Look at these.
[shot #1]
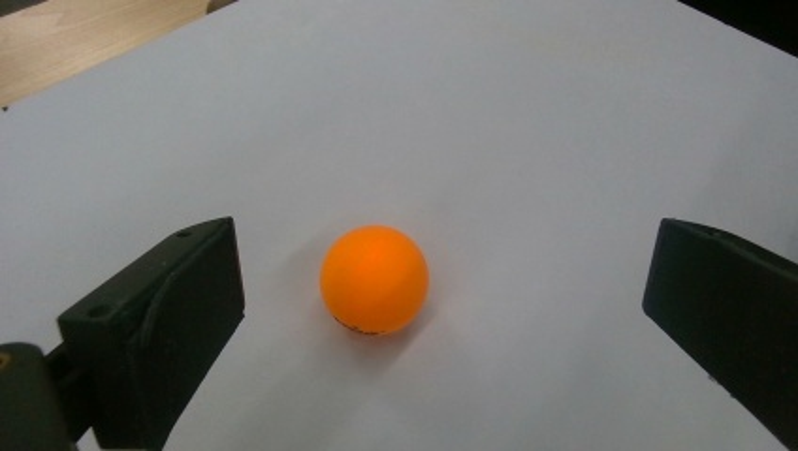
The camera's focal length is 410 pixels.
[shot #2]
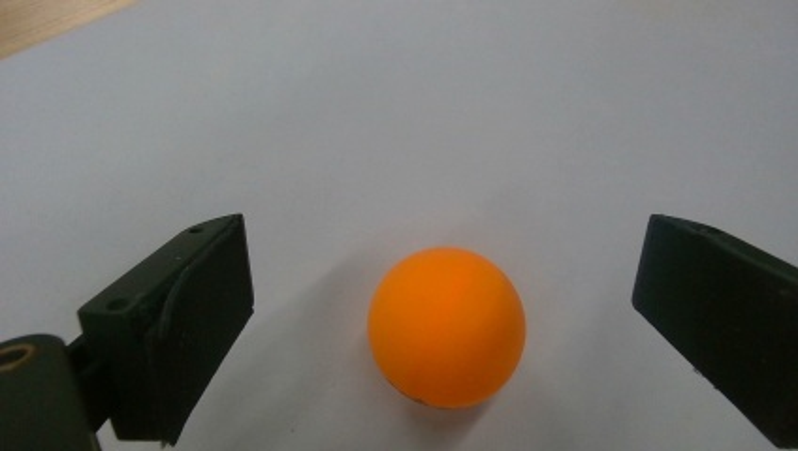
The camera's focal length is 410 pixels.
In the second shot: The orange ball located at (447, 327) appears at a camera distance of 9.0 centimeters.
